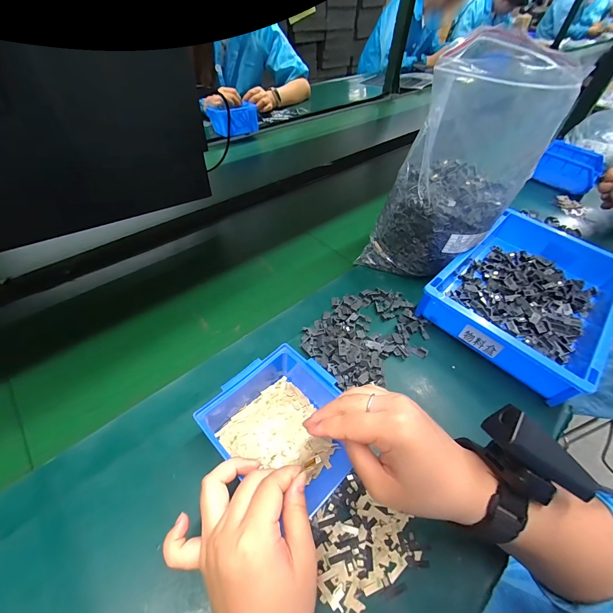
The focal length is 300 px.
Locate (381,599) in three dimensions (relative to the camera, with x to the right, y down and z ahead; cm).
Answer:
(6.3, 24.9, 25.3)

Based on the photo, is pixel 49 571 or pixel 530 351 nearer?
pixel 49 571

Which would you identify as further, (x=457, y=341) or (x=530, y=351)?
(x=457, y=341)

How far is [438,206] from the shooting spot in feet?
1.298

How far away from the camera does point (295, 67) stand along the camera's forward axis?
1.150 meters

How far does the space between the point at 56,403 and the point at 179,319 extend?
17.2 cm

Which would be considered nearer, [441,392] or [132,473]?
[132,473]

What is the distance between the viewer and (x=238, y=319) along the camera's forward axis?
452 millimetres

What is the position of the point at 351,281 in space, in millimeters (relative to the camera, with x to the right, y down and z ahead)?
(76, -43, 504)

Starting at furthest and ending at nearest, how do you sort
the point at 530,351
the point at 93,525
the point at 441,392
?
the point at 441,392, the point at 530,351, the point at 93,525

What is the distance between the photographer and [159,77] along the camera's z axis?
44.5cm

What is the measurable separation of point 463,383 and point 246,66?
135.3 centimetres

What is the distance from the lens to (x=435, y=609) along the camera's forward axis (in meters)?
0.255

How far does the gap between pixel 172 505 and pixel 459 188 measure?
0.530 meters

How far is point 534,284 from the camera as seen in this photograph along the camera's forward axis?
0.473 m

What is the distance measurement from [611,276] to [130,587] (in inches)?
29.16

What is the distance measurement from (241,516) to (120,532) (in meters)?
0.156

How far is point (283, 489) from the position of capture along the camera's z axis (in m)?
0.218

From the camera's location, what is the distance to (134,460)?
1.005 ft

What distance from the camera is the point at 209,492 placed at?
22.2 centimetres

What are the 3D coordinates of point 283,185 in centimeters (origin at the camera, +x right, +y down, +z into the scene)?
(-5.7, -29.5, 72.7)

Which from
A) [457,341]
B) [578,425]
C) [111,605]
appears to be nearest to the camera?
[111,605]

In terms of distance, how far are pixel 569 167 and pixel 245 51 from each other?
3.753ft
